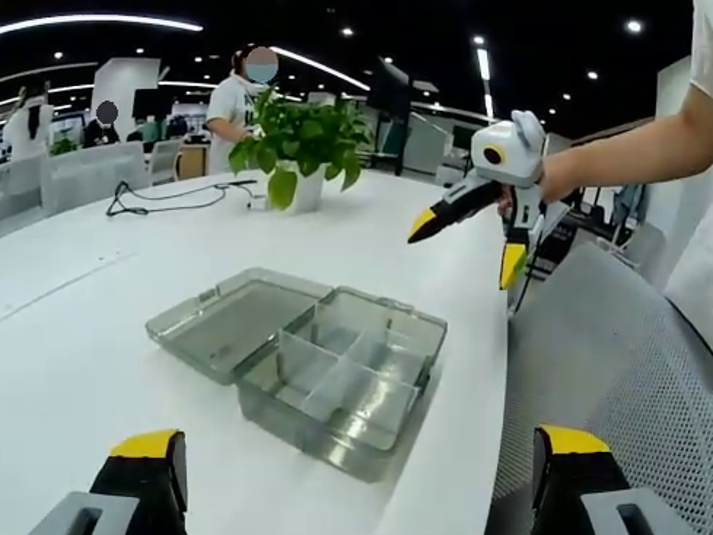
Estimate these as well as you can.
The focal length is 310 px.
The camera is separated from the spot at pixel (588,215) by 2.487 meters.
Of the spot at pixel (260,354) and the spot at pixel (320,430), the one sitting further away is the spot at pixel (260,354).
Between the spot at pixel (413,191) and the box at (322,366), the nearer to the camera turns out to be the box at (322,366).
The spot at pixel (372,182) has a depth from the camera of 1.435 meters.
